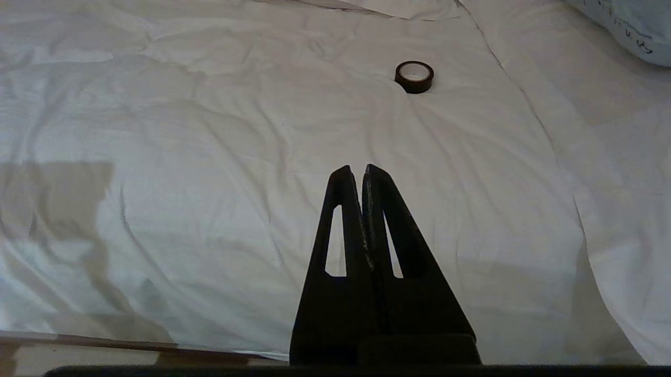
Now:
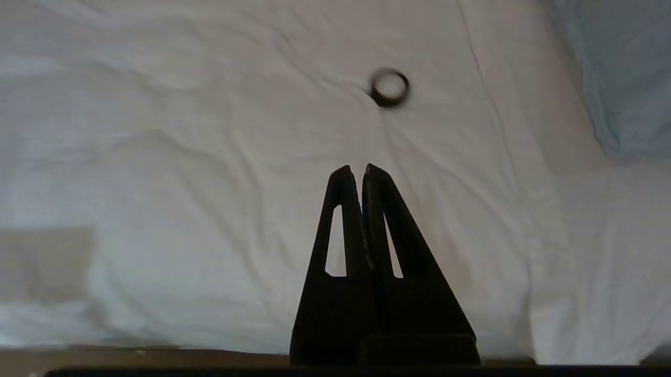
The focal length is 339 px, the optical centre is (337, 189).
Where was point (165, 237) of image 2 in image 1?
[182, 177]
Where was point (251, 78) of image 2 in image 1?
[283, 67]
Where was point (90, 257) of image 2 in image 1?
[103, 191]
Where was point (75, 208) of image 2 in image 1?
[99, 150]
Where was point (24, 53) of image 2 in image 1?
[85, 49]
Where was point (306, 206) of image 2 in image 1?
[330, 156]
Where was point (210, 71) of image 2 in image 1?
[245, 62]
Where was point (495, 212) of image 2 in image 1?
[533, 167]
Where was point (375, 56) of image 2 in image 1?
[398, 56]
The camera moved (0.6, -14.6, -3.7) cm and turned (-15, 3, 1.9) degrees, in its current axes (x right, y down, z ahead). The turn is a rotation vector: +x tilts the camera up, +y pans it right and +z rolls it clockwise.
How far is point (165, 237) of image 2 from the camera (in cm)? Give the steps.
Same point in image 1: (182, 177)
Lens distortion: small
Without the rotation = (182, 177) rotated by (15, -3, -1.9) degrees = (151, 90)
Parallax in y = 90 − 237 = -147 px
Pixels from centre = 90 − 189 = -99 px
Depth = (focal length × move down − pixels from centre × move ahead) ÷ parallax = (339 × (-14.6) − (-99) × (-3.7)) ÷ (-147) = (-4949.4 − 366.3) ÷ (-147) = -5315.7 ÷ (-147) = 36.2 cm
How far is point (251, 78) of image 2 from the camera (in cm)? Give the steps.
Same point in image 1: (283, 67)
Lens distortion: small
Without the rotation = (283, 67) rotated by (15, -3, -1.9) degrees = (249, -46)
Parallax in y = -46 − 78 = -124 px
Pixels from centre = -46 − 189 = -235 px
Depth = (focal length × move down − pixels from centre × move ahead) ÷ parallax = (339 × (-14.6) − (-235) × (-3.7)) ÷ (-124) = (-4949.4 − 869.5) ÷ (-124) = -5818.9 ÷ (-124) = 46.9 cm
